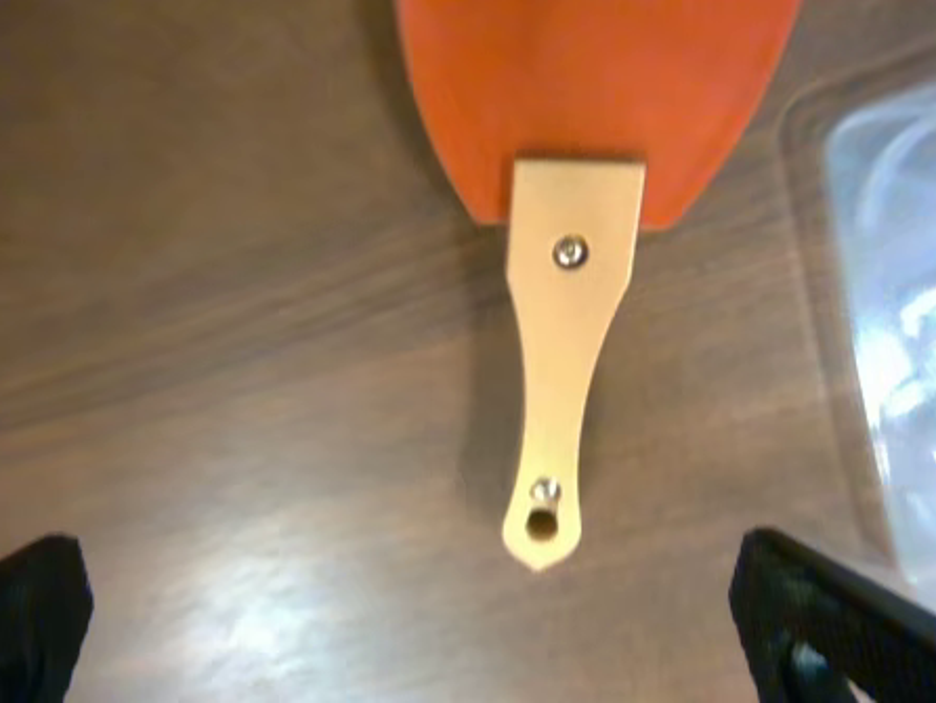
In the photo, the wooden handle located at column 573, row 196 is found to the right of the gripper.
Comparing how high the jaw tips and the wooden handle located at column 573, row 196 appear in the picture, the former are lower.
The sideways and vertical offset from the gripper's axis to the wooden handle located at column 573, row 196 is 0.042 m right and 0.024 m up.
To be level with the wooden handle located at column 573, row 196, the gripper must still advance 0.106 m.
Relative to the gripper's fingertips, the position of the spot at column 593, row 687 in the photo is lower.
